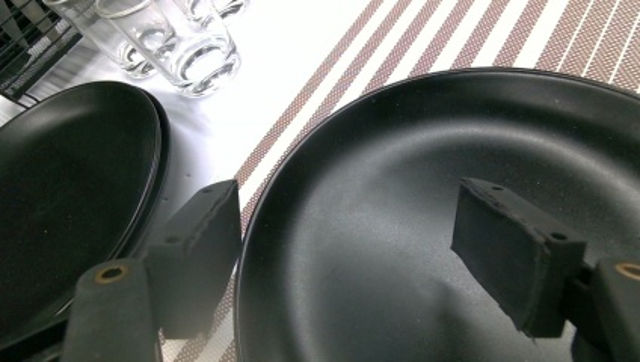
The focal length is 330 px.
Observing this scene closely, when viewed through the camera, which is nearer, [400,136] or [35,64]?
[400,136]

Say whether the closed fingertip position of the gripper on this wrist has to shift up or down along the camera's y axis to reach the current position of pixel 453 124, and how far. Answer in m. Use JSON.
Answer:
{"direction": "up", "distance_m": 0.037}

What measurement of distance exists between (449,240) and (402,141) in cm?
6.0

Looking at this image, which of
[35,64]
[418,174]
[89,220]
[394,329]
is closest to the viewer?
[394,329]

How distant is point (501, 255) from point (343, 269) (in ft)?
0.305

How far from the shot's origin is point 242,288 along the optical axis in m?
0.153

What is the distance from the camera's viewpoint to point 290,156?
0.181 meters

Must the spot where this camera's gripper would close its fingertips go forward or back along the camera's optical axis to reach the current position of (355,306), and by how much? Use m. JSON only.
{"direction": "forward", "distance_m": 0.041}

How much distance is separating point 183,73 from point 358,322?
0.245m

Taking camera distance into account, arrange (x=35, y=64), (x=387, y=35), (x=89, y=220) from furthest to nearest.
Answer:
(x=35, y=64) → (x=387, y=35) → (x=89, y=220)

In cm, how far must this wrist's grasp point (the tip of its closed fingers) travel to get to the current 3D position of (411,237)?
6.6

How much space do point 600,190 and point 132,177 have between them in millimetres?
263

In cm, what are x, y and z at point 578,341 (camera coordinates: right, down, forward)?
(5.2, 3.2, 6.5)

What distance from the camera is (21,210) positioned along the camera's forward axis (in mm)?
244

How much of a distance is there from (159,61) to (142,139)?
71 mm

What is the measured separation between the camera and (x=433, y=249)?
0.157 m

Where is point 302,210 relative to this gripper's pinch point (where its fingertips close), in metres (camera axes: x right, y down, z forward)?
(-0.018, 0.010, 0.066)

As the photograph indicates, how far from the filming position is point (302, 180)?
0.596 ft

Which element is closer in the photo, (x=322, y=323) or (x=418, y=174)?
(x=322, y=323)

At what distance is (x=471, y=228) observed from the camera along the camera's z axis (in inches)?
3.69

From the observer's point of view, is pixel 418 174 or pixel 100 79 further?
pixel 100 79

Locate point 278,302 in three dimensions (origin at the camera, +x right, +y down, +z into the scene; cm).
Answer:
(-2.0, 5.9, 15.6)

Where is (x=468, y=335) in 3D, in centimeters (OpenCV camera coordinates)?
(6.2, 6.5, 13.6)

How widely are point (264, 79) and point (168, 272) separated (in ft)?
0.724

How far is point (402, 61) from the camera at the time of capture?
0.229 m

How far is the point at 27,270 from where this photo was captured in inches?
8.35

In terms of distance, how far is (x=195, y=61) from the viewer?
285 mm
